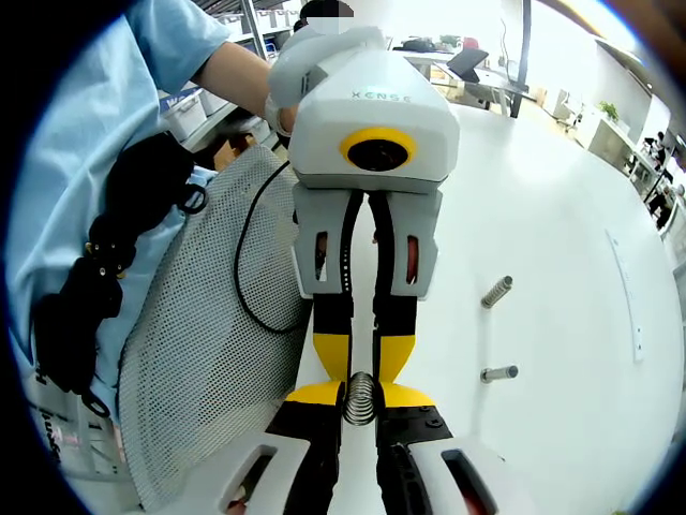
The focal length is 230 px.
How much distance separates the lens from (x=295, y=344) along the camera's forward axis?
268 millimetres

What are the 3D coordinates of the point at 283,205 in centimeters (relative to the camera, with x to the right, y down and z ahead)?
(-8.8, -8.5, 26.2)

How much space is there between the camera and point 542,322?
21.1cm

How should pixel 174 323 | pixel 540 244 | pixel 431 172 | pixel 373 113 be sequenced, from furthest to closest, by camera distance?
pixel 540 244, pixel 174 323, pixel 431 172, pixel 373 113

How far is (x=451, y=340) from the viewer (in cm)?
22.3

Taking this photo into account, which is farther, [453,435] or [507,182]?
[507,182]

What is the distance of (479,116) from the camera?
46.4 cm

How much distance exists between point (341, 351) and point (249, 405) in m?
0.17

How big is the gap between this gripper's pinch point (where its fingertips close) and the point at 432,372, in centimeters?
12.2

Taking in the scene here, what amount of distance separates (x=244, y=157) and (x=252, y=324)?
18.9cm

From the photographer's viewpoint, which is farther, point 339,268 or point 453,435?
point 453,435

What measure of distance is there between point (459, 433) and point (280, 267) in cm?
27.8

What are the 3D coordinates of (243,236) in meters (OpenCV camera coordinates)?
(-0.121, -0.041, 0.224)

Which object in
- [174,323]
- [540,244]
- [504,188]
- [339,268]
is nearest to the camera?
[339,268]

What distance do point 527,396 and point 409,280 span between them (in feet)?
0.74

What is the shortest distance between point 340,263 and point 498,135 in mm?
582

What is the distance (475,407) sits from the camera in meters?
0.18

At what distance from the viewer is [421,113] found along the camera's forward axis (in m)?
0.05

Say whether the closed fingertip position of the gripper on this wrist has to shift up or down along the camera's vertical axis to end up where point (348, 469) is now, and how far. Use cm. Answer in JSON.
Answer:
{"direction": "down", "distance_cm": 14.0}

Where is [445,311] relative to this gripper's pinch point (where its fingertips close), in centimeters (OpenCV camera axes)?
(9.8, -1.9, 11.4)

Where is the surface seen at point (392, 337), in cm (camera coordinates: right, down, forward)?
(2.1, 3.5, 12.1)

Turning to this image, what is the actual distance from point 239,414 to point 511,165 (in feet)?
2.01

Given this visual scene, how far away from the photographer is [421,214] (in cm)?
11.7

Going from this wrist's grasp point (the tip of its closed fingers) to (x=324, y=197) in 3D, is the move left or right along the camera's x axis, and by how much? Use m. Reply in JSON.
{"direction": "left", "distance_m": 0.020}

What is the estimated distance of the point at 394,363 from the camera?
123mm

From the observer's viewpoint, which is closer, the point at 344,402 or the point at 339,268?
the point at 344,402

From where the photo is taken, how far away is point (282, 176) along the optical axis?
251 mm
